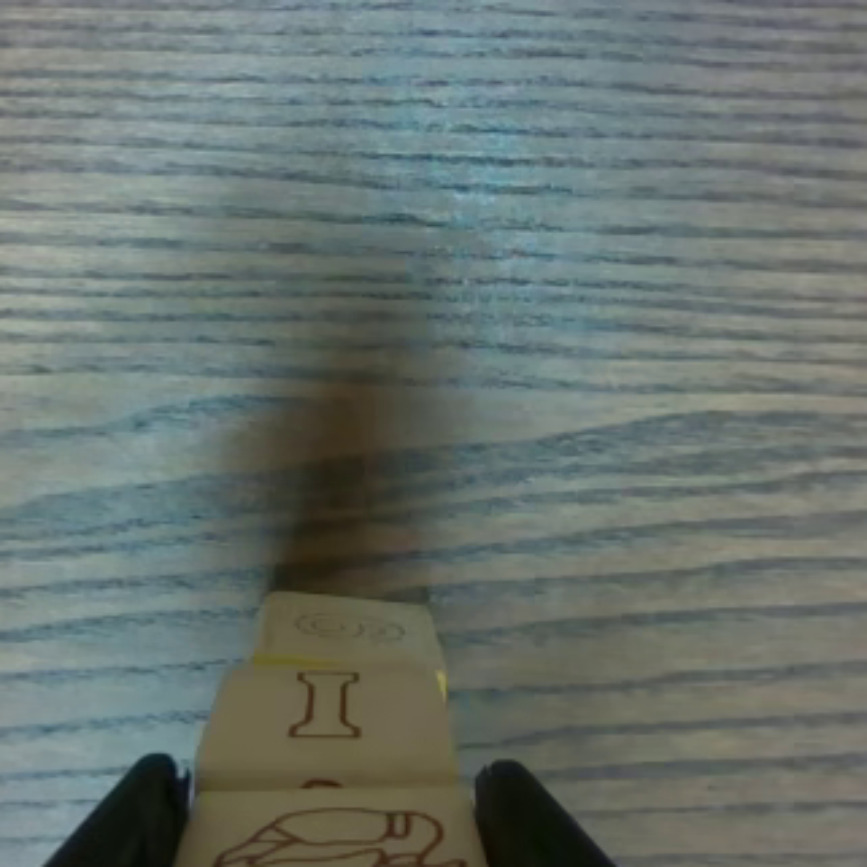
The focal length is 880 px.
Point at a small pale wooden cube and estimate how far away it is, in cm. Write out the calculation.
Pixel: (311, 727)
Edge pixels: (206, 727), (447, 727)
Span in the image = 447 − 206 = 241 px
True span ≈ 2.9 cm
Depth = focal length × true span / span in the image = 880 × 2.9 / 241 = 10.6 cm
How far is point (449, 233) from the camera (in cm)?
14.7
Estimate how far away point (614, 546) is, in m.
0.157
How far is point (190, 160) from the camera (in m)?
0.144
